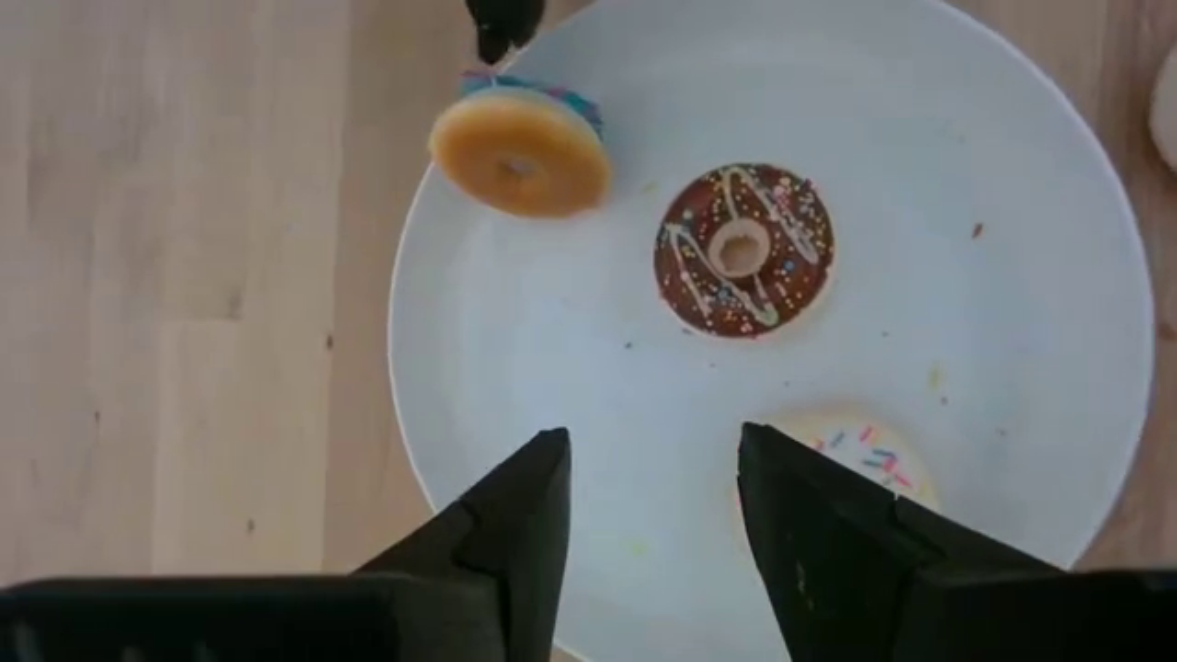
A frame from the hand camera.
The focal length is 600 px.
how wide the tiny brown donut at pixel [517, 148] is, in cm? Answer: 4.7 cm
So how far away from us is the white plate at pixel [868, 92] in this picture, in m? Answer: 0.157 m
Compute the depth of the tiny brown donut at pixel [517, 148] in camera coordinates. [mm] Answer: 155 mm
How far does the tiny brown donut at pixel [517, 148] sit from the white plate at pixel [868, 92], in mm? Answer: 94 mm
